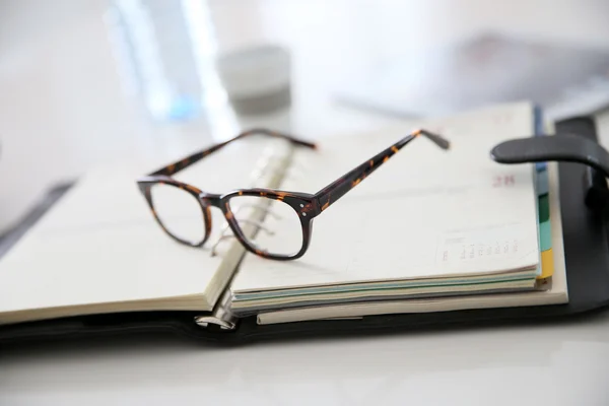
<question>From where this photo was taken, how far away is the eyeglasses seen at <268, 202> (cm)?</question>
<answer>74.8 centimetres</answer>
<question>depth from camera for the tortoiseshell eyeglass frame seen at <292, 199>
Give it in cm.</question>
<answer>65.7 centimetres</answer>
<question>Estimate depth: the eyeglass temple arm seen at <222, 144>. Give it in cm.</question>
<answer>77.2 centimetres</answer>
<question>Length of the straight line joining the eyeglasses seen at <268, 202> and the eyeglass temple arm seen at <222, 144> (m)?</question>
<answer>0.060 metres</answer>
